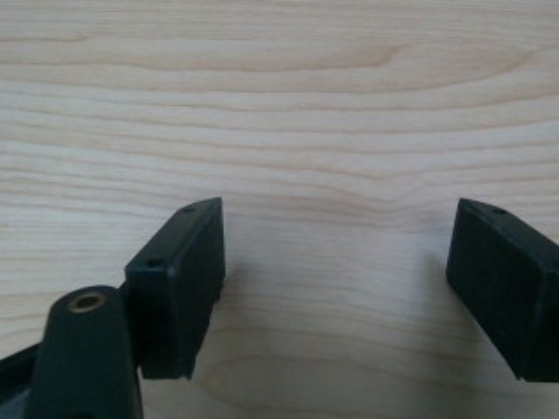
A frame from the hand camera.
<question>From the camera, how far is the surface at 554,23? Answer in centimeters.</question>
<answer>It's 15.8 cm away.</answer>
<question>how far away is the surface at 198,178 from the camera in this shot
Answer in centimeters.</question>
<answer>Estimated at 12.9 cm.</answer>
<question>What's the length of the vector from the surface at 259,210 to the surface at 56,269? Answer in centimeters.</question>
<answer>Looks like 6.3 cm.</answer>
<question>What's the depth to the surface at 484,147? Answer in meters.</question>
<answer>The camera is 0.131 m from the surface at 484,147.</answer>
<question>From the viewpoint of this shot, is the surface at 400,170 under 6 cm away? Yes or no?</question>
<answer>No.</answer>
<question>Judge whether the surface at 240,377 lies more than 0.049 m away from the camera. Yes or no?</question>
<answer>Yes.</answer>
